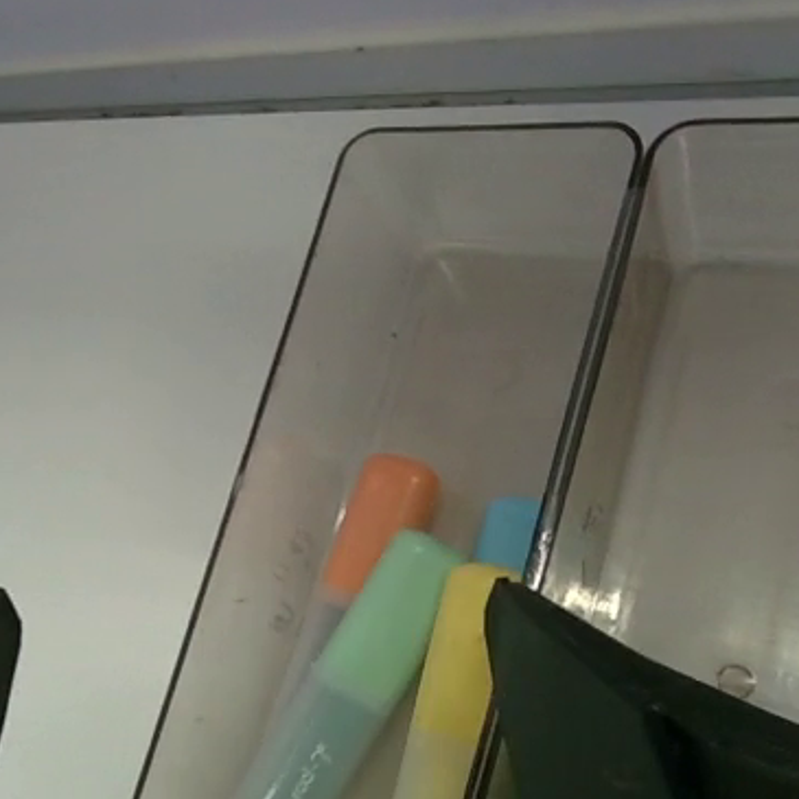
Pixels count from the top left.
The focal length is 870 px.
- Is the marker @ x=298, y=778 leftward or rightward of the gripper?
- Going by the photo, right.
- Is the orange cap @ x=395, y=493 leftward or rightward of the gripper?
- Going by the photo, right.
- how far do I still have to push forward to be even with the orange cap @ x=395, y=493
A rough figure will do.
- 8 cm.
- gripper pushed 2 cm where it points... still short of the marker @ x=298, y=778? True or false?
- false
